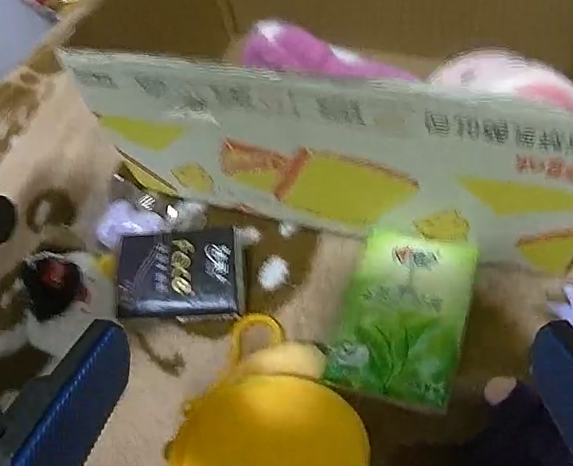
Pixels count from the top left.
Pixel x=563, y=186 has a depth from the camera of 15.5 cm.
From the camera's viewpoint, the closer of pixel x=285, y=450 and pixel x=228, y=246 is pixel x=285, y=450.
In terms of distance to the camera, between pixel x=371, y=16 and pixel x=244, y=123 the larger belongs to pixel x=371, y=16.
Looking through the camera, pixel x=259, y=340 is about 23.1 cm away.
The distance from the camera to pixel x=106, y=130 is 24.2 cm.
